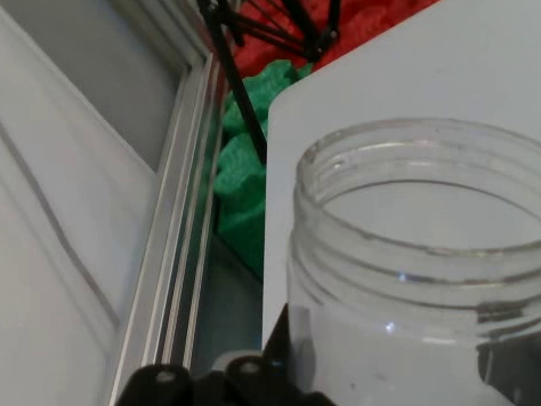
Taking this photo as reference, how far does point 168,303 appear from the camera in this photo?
678mm

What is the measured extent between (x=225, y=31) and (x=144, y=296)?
0.595 meters

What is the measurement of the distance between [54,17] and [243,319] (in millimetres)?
461

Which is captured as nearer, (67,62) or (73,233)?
(73,233)

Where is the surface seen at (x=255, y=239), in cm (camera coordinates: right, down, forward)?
(-2.0, 4.7, 87.5)

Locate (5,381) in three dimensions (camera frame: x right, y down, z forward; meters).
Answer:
(-0.220, 0.148, 0.573)

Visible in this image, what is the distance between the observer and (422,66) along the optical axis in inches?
26.48

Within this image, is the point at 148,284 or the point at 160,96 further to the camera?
the point at 160,96

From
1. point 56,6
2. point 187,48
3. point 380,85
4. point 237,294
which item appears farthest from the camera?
point 187,48

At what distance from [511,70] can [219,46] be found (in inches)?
12.97

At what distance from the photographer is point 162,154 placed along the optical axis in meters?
0.914

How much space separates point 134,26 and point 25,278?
0.519 meters

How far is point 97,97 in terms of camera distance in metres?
0.878

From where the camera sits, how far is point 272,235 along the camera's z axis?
0.624m

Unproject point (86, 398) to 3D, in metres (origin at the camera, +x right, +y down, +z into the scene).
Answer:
(-0.170, 0.181, 0.638)

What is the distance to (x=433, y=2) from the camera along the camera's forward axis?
86.5cm

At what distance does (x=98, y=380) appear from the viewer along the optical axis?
66.0 cm

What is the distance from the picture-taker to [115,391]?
0.617 metres

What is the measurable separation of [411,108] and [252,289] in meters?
0.456

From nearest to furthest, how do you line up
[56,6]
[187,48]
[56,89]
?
[56,89]
[56,6]
[187,48]

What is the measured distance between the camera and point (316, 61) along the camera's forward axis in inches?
36.35

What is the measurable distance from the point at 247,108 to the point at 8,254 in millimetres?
312

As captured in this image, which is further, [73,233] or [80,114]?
[80,114]
